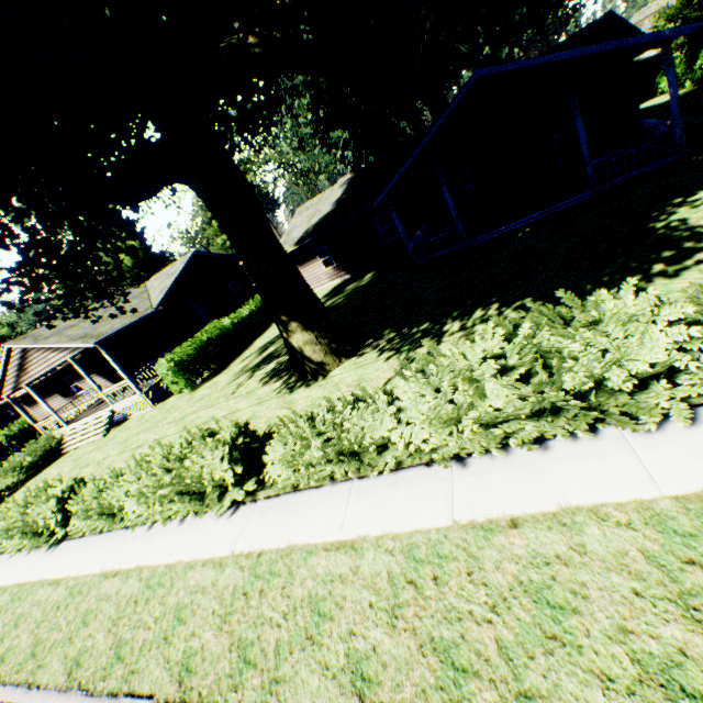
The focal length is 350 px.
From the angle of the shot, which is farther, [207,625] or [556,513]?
[207,625]

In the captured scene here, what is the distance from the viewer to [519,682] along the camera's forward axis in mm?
2984

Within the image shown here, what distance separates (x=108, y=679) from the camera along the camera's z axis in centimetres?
514

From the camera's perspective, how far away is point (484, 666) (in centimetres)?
319

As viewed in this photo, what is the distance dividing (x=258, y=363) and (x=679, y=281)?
14861mm

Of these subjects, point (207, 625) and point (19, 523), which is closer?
point (207, 625)

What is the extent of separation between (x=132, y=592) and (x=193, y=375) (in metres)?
13.1

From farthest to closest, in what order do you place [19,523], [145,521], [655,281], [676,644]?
[19,523], [145,521], [655,281], [676,644]

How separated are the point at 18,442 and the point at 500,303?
129ft

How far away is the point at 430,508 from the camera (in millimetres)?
4930

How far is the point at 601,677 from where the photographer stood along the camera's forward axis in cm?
278

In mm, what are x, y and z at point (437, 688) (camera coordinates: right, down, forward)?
(789, 3081, 3217)

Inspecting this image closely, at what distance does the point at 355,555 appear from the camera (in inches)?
191

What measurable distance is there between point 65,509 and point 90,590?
4278 mm

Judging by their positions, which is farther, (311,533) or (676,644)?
(311,533)

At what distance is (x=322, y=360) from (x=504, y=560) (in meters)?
8.05

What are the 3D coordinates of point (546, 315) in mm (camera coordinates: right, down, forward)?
(2910, -533, 5246)

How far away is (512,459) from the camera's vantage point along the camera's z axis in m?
4.94

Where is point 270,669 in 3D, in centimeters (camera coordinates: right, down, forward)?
(-94, 371, 411)

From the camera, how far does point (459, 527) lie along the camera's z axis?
14.6ft

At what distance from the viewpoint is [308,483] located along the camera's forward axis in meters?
6.75

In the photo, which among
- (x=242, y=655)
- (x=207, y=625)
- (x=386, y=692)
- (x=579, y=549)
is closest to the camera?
(x=386, y=692)

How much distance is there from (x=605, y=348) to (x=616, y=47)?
12.2 m
